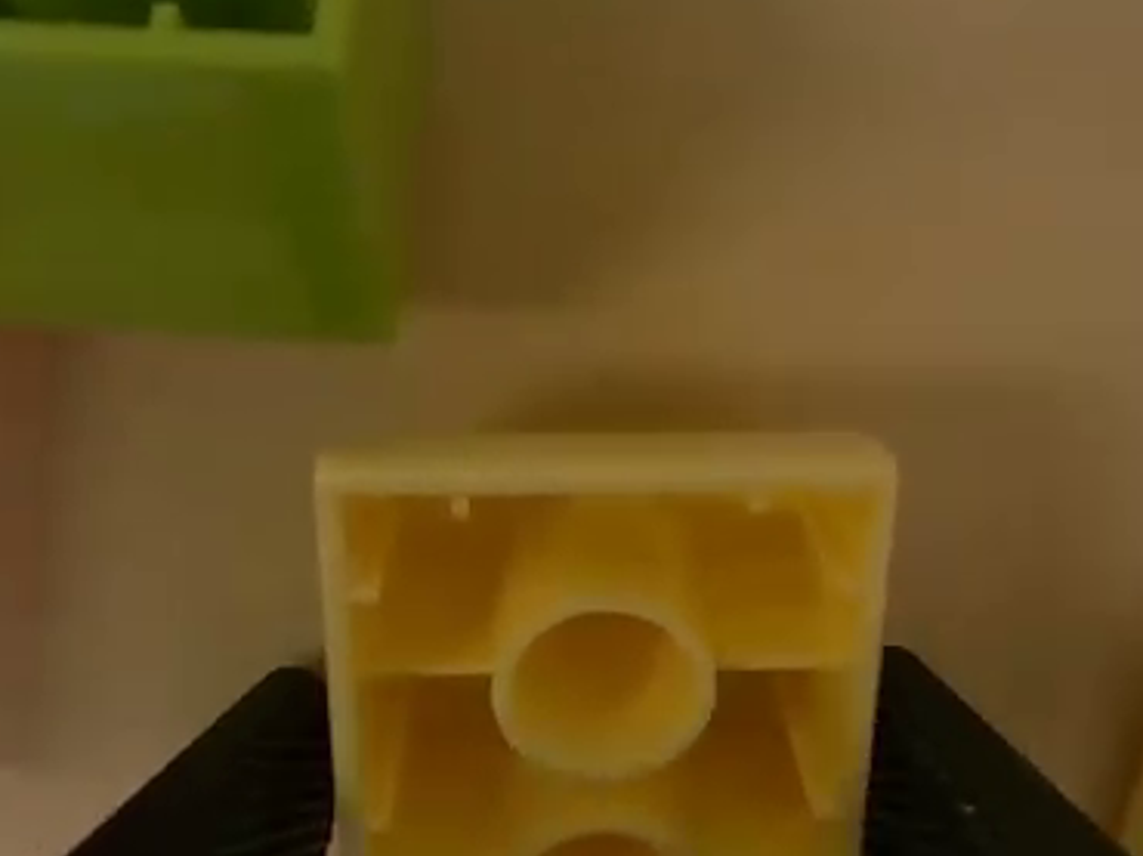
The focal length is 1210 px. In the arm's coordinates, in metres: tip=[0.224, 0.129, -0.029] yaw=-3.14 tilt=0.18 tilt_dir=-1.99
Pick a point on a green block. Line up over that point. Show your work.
Green block: at (134, 152)
Spot straight below the gripper: (594, 724)
Gap right in the picture ~ -0.023 m
Gap up in the picture ~ 0.050 m
Picture right, in the arm's axes = (cos(yaw), sin(yaw)) = (cos(-3.14), sin(-3.14)) = (-1.000, -0.002)
Picture up, in the arm's axes = (-sin(yaw), cos(yaw)) = (0.002, -1.000)
Move = gap right * picture right + gap up * picture up = -0.023 * (-1.000, -0.002) + 0.050 * (0.002, -1.000) = (0.023, -0.050) m
New position = tip + move = (0.224, 0.129) + (0.023, -0.050) = (0.247, 0.079) m
Length of the move = sqrt(0.023**2 + (-0.050)**2) = 0.055 m
Lined up to begin with (within 0.02 m)? 0.055 >= 0.02, so no
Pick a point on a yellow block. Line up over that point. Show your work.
Yellow block: at (600, 684)
Spot straight below the gripper: (594, 724)
Gap right in the picture ~ 0.000 m
Gap up in the picture ~ 0.012 m
Picture right, in the arm's axes = (cos(yaw), sin(yaw)) = (cos(-3.14), sin(-3.14)) = (-1.000, -0.002)
Picture up, in the arm's axes = (-sin(yaw), cos(yaw)) = (0.002, -1.000)
Move = gap right * picture right + gap up * picture up = 0.000 * (-1.000, -0.002) + 0.012 * (0.002, -1.000) = (0.000, -0.012) m
New position = tip + move = (0.224, 0.129) + (0.000, -0.012) = (0.224, 0.117) m
Length of the move = sqrt(0.000**2 + (-0.012)**2) = 0.012 m
Lined up to begin with (within 0.02 m)? 0.012 < 0.02, so yes
